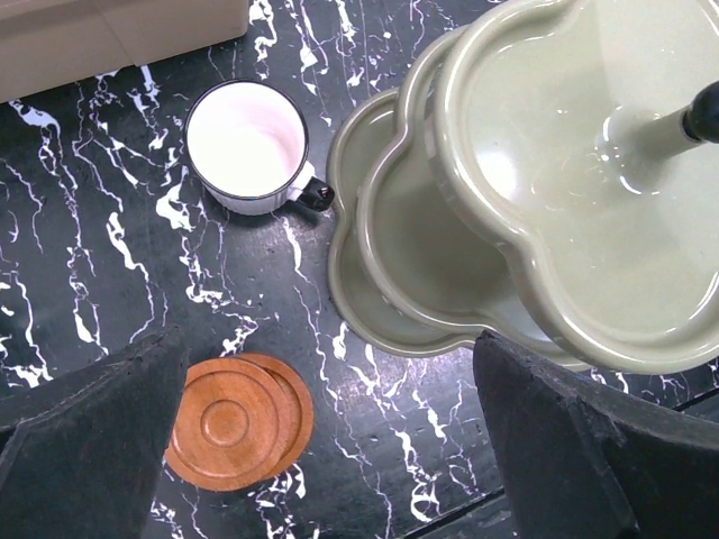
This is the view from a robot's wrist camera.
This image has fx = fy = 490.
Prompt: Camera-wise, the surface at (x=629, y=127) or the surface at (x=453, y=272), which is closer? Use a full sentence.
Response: Between the surface at (x=629, y=127) and the surface at (x=453, y=272), the one that comes first in depth is the surface at (x=629, y=127).

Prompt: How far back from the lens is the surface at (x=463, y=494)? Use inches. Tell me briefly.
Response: The surface at (x=463, y=494) sits 18.2 inches from the camera.

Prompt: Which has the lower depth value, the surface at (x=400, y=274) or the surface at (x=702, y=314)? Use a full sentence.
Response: Looking at the surface at (x=400, y=274) and the surface at (x=702, y=314), what sits nearer the lens is the surface at (x=702, y=314).

